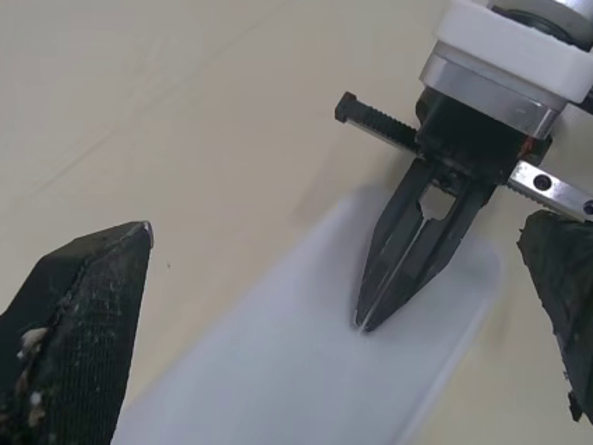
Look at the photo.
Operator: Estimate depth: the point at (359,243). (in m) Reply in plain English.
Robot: The depth of the point at (359,243) is 0.287 m.
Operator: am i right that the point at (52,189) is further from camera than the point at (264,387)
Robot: yes
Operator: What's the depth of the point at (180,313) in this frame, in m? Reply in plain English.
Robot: The photo places the point at (180,313) at a depth of 0.256 m.
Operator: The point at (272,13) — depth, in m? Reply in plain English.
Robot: Measured from the camera, the point at (272,13) is 0.485 m away.
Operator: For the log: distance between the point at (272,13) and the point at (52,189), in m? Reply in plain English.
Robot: The point at (272,13) and the point at (52,189) sit about 0.267 m from each other.
